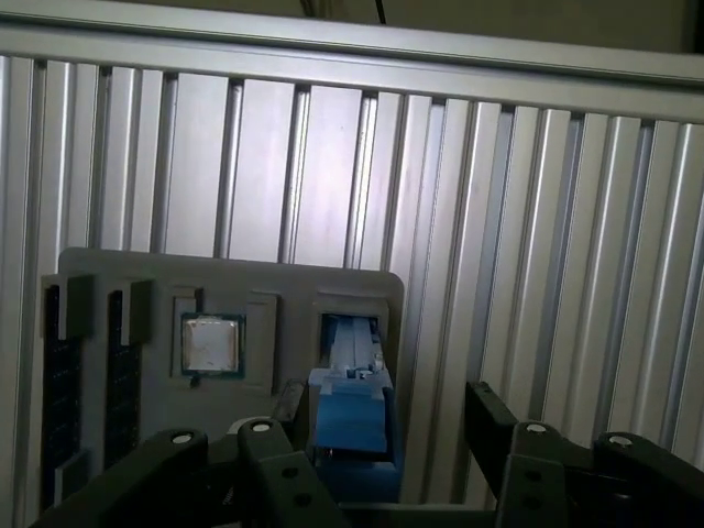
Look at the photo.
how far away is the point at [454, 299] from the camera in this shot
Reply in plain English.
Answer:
The point at [454, 299] sits 256 mm from the camera.
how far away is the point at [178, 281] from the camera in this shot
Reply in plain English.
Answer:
The point at [178, 281] sits 250 mm from the camera.
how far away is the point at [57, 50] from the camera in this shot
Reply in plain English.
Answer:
The point at [57, 50] sits 252 mm from the camera.
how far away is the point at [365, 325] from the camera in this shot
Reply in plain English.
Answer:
The point at [365, 325] sits 208 mm from the camera.
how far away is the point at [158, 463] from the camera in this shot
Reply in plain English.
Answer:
The point at [158, 463] sits 89 mm from the camera.
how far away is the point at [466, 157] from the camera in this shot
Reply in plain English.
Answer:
The point at [466, 157] sits 250 mm from the camera.
